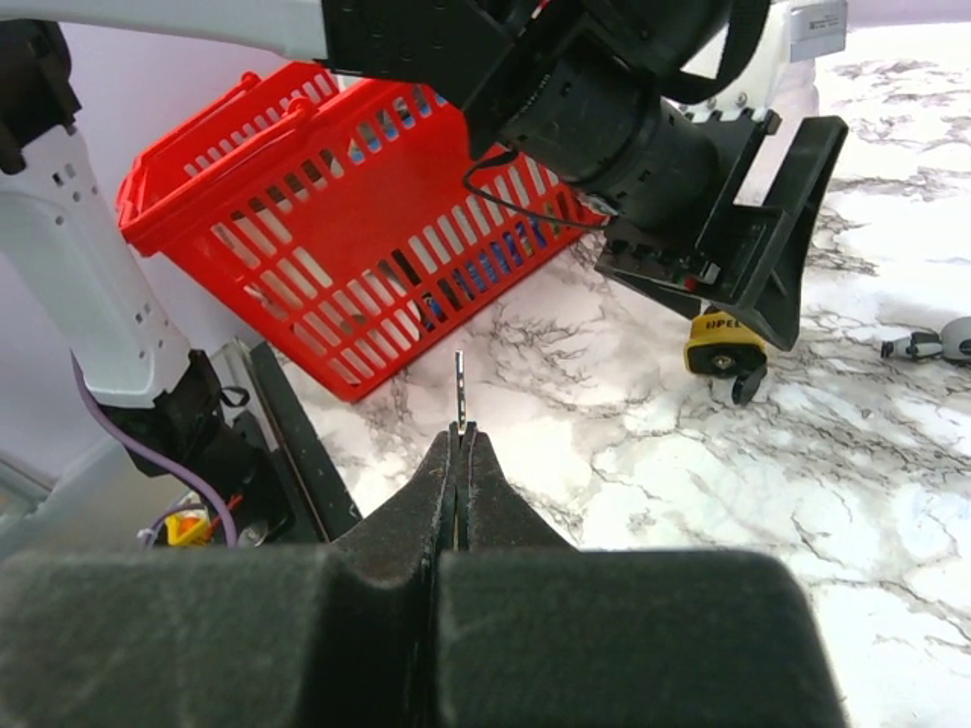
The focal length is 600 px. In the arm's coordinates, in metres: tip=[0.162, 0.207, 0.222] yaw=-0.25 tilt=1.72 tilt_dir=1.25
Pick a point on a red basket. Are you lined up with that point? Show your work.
Red basket: at (308, 200)
Where the gripper would land if it went straight down: (669, 720)
Offset right in the picture ~ -0.147 m
Offset up in the picture ~ 0.311 m
Picture right, in the arm's axes = (cos(yaw), sin(yaw)) = (cos(-0.25), sin(-0.25)) = (0.969, -0.247)
Picture up, in the arm's axes = (-sin(yaw), cos(yaw)) = (0.247, 0.969)
Move = offset right * picture right + offset up * picture up = -0.147 * (0.969, -0.247) + 0.311 * (0.247, 0.969) = (-0.066, 0.338) m
Goal = tip + move = (0.162, 0.207) + (-0.066, 0.338) = (0.096, 0.545) m
Distance to move = sqrt((-0.066)**2 + 0.338**2) = 0.344 m
Lined up (within 0.02 m)? 0.344 >= 0.02, so no
